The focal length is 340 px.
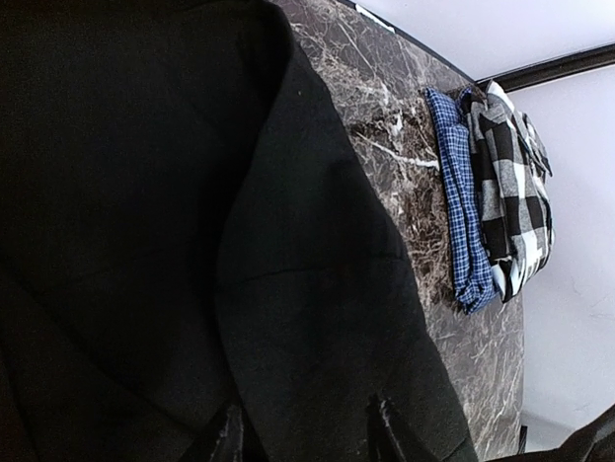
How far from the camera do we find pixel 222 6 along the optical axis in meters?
0.124

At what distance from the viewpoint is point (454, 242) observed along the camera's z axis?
28.0cm

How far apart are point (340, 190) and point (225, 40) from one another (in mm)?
84

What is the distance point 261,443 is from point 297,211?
101 mm

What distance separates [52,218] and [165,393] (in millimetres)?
68

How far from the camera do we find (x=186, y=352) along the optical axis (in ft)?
0.359

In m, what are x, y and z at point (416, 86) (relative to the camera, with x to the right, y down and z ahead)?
(0.101, -0.134, 0.285)

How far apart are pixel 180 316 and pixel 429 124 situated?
272 mm

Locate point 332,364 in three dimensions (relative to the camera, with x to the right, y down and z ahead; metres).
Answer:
(0.011, 0.058, 0.140)

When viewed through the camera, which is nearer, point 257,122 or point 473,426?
point 257,122

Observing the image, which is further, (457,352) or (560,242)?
(560,242)

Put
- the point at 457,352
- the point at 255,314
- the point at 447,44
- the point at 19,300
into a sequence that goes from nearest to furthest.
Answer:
the point at 19,300 < the point at 255,314 < the point at 457,352 < the point at 447,44

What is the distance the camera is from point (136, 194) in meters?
0.102

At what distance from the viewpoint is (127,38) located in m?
0.098

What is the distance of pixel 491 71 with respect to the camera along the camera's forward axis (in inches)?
19.62

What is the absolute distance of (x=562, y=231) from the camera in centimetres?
49.9

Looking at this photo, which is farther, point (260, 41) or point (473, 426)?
point (473, 426)

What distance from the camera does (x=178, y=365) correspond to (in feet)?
0.349

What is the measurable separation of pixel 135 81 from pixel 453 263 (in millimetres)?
272

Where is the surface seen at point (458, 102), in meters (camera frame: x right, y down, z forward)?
(0.154, -0.130, 0.304)

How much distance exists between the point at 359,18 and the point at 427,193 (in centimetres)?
15.5

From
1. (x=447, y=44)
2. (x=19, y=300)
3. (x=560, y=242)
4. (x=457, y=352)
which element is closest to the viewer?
(x=19, y=300)

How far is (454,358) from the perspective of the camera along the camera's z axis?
0.905 ft
